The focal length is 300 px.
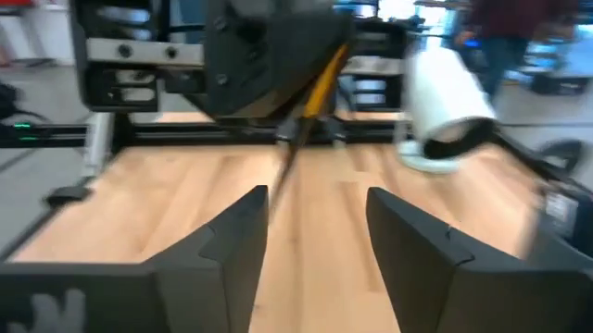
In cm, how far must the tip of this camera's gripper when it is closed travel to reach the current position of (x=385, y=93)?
11.8

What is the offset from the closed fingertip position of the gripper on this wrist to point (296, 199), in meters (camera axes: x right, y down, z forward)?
(-0.008, 0.026, 0.322)

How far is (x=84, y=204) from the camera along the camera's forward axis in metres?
0.423

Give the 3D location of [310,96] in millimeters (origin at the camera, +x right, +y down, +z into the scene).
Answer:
(8, -33, 139)

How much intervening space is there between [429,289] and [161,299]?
0.057 m

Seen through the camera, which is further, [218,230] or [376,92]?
[376,92]

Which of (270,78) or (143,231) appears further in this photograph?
(143,231)

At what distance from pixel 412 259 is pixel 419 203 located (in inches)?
14.78

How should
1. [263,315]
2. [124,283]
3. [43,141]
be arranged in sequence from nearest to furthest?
1. [124,283]
2. [263,315]
3. [43,141]

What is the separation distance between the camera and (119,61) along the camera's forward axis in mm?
142

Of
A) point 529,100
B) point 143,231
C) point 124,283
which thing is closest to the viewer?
point 124,283

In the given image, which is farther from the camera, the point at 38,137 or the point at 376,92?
the point at 38,137

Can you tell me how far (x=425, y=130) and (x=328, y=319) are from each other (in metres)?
0.289

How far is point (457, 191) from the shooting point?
0.443 metres

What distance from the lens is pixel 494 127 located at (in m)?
0.414

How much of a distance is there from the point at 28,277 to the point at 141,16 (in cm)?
15.0

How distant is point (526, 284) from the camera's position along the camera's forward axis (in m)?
0.043

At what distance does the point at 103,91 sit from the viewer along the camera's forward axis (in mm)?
146

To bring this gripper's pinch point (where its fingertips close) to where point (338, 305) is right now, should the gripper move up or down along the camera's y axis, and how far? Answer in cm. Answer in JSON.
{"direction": "down", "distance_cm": 11.3}

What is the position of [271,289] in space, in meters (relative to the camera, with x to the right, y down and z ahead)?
(-0.023, 0.122, 0.302)

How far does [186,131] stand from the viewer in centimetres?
59.4

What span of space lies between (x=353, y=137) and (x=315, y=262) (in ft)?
0.997

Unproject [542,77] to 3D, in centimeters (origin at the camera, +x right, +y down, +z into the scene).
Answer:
(274.1, -100.6, 329.4)

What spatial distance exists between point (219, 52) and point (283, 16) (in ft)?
0.144

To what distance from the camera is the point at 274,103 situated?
13.7 centimetres

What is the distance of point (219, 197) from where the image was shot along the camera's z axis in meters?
0.435

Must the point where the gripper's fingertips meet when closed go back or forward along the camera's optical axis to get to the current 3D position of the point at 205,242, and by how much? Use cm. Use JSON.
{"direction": "back", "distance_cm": 4.1}
